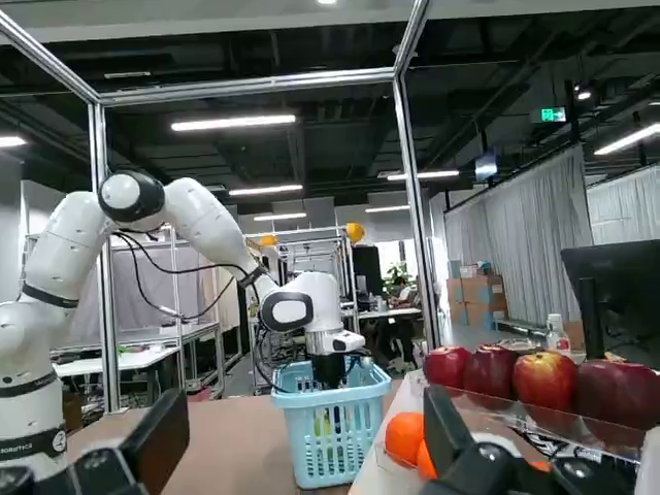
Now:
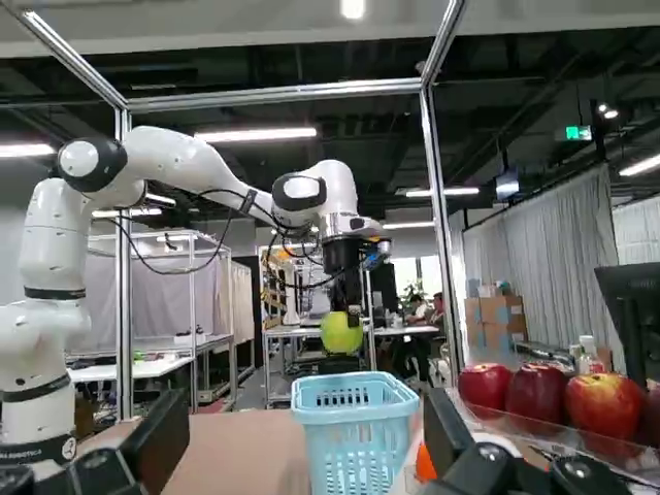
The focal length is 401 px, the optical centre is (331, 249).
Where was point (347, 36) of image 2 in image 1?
[322, 21]
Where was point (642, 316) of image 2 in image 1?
[601, 294]
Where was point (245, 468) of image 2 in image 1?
[232, 452]
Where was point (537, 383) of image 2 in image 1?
[490, 363]
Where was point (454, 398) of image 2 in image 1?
[421, 380]
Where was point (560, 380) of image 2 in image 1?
[510, 359]
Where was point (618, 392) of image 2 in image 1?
[555, 368]
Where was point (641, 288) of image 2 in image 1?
[600, 268]
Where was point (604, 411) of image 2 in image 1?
[544, 386]
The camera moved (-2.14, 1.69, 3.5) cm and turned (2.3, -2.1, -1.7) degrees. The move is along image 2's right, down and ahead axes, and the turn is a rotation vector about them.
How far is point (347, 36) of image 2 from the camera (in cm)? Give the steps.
In image 1: (322, 21)
Lens distortion: small
Without the rotation = (322, 21) rotated by (-2.3, 2.1, 1.7) degrees = (343, 42)
Shift in y = 42 - 36 = 6 px, too small to triangulate
Depth ~ 248.3 cm
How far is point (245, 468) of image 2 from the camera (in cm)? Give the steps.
In image 1: (232, 452)
Lens distortion: small
Without the rotation = (232, 452) rotated by (-2.3, 2.1, 1.7) degrees = (239, 468)
Shift in x = 239 - 245 = -6 px, too small to triangulate
Depth ~ 87.9 cm
